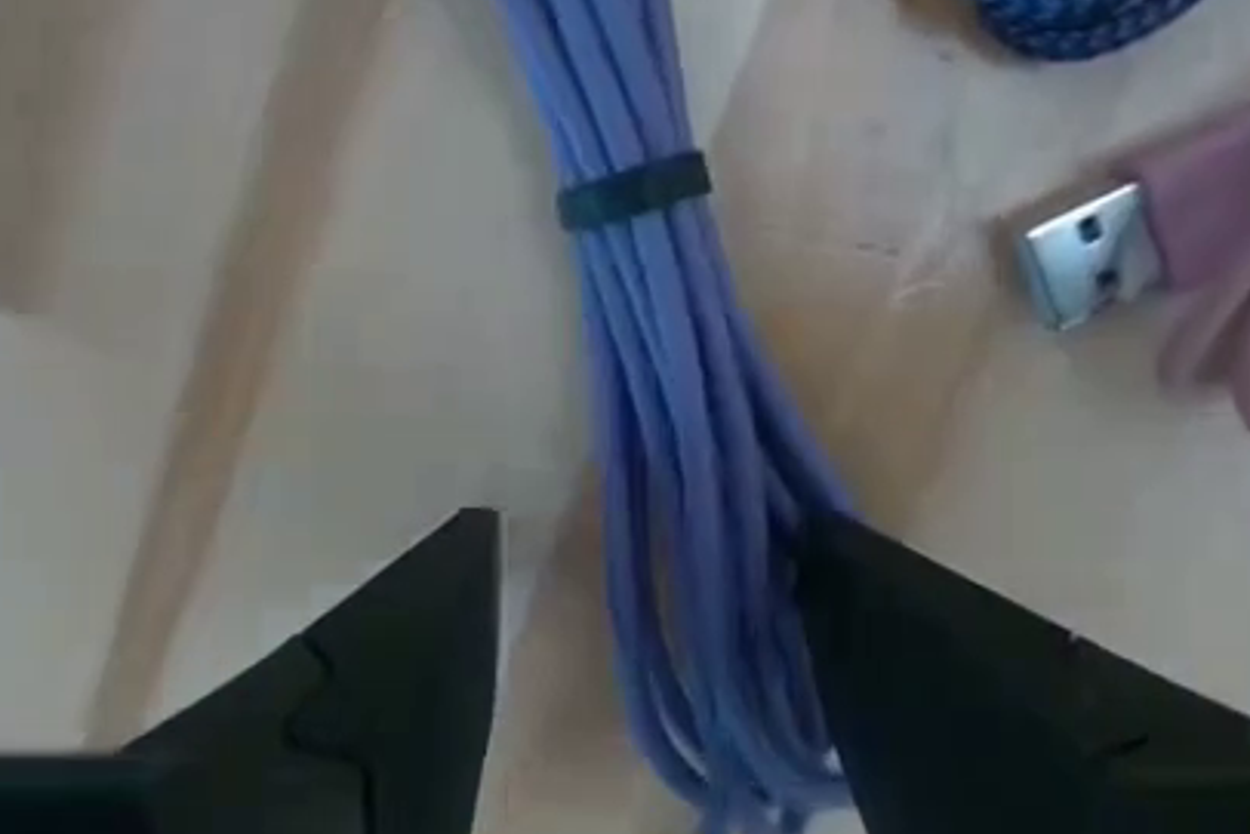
**30 millimetres of clearance, enough for the small connector @ (x=1088, y=253)? (Y/N)**
Y

